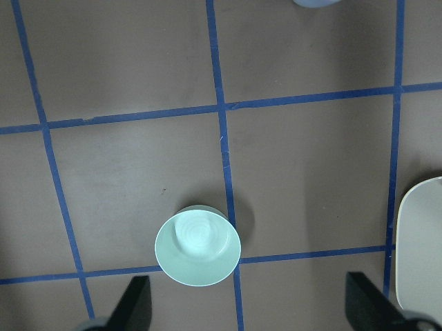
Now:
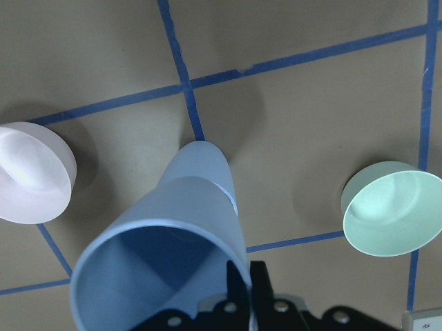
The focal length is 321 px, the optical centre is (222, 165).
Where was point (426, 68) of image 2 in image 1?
[221, 136]
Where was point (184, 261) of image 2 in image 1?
out of view
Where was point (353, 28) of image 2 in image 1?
[165, 101]
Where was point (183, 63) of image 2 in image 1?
[42, 109]
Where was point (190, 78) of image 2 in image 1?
[47, 121]
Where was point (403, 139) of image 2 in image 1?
[213, 189]
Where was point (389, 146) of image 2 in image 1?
[203, 193]
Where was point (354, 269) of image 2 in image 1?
[187, 304]
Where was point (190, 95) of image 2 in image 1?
[47, 133]
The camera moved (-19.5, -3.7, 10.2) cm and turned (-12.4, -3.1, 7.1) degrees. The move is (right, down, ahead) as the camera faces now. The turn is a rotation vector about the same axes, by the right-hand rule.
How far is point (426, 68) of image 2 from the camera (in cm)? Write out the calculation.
In image 1: (221, 136)
Lens distortion: small
With the camera's turn undone = (221, 136) rotated by (12.4, 3.1, -7.1) degrees = (231, 63)
Shift in x = 231 - 426 = -195 px
Pixels from centre = 231 - 222 = 9 px
Depth = (focal length * move right - pixels from centre * move ahead) / shift = (321 * (-19.5) - 9 * 10.2) / (-195) = (-6259.5 - 91.8) / (-195) = -6351.3 / (-195) = 32.6 cm
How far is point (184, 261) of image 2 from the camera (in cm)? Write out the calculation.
In image 1: out of view, so can't triangulate
Depth by eye: about 21.4 cm
